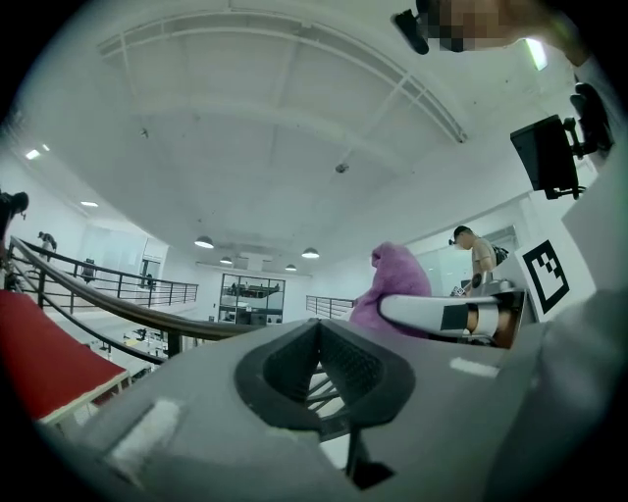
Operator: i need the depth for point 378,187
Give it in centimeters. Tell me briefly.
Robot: The camera sees point 378,187 at a depth of 322.7cm.
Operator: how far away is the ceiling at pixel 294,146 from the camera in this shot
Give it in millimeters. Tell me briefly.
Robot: Measured from the camera, the ceiling at pixel 294,146 is 2349mm away.
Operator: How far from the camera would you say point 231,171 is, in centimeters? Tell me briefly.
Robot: Point 231,171 appears at a camera distance of 280.6cm.
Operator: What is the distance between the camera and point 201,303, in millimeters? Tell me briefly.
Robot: Seen from the camera, point 201,303 lies at a depth of 5854mm.
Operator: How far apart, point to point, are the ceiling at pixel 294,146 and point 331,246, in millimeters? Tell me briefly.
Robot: The ceiling at pixel 294,146 and point 331,246 sit about 3876mm from each other.
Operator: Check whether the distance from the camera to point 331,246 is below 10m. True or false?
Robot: True.
